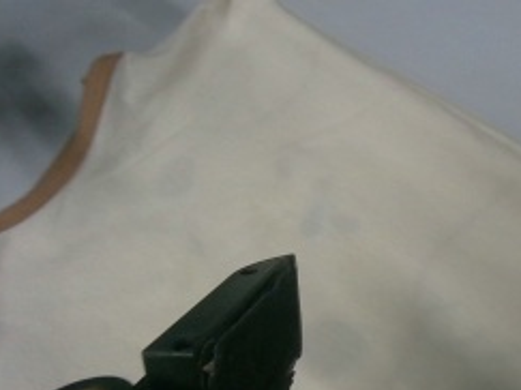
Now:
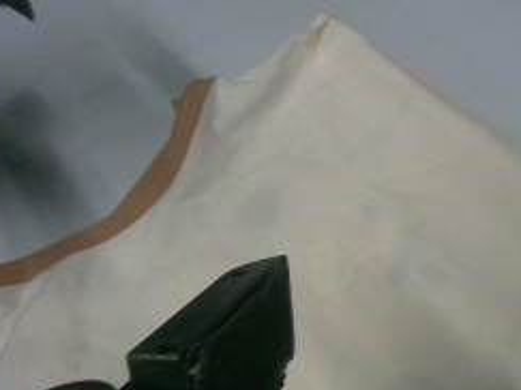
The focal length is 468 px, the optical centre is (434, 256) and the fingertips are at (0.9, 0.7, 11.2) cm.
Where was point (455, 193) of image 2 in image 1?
[366, 144]
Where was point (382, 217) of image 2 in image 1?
[295, 174]
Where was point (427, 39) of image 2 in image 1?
out of view
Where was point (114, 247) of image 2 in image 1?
[28, 228]
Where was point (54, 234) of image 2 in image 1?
out of view
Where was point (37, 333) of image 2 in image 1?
out of view
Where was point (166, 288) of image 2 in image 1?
[82, 262]
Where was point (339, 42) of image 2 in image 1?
[249, 8]
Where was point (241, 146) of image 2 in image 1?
[154, 118]
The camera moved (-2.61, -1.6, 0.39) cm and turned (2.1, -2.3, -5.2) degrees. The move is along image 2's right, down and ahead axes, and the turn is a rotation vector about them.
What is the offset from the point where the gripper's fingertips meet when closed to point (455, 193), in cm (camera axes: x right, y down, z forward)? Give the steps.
In image 1: (366, 144)
Lens distortion: small
With the camera's turn undone = (366, 144) rotated by (-2.1, 2.3, 5.2) degrees = (395, 158)
Parallax in x = 395 - 455 = -60 px
Pixels from centre = 395 - 434 = -39 px
Depth = (focal length * move right - pixels from centre * move ahead) / parallax = (468 * (-2.61) - (-39) * 0.39) / (-60) = (-1221.48 - (-15.21)) / (-60) = -1206.27 / (-60) = 20.1 cm
Right of the camera = (x - centre x) * depth / focal length = (455 - 434) * 20.1 / 468 = 0.9 cm
Down from the camera = (y - centre y) * depth / focal length = (193 - 256) * 20.1 / 468 = -2.7 cm
From the fingertips = (right, down, depth) - fingertips = (0.9, -2.7, 20.1) - (0.9, 0.7, 11.2) = (0.0, -3.4, 8.9) cm
Between the fingers? no
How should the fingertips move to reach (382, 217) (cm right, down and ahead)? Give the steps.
In image 1: (295, 174)
Lens distortion: small
With the camera's turn undone = (295, 174) rotated by (-2.1, 2.3, 5.2) degrees = (323, 181)
Parallax in x = 323 - 382 = -59 px
Pixels from centre = 323 - 434 = -111 px
Depth = (focal length * move right - pixels from centre * move ahead) / parallax = (468 * (-2.61) - (-111) * 0.39) / (-59) = (-1221.48 - (-43.29)) / (-59) = -1178.19 / (-59) = 20.0 cm
Right of the camera = (x - centre x) * depth / focal length = (382 - 434) * 20.0 / 468 = -2.2 cm
Down from the camera = (y - centre y) * depth / focal length = (217 - 256) * 20.0 / 468 = -1.7 cm
From the fingertips = (right, down, depth) - fingertips = (-2.2, -1.7, 20.0) - (0.9, 0.7, 11.2) = (-3.1, -2.4, 8.8) cm
Between the fingers? no
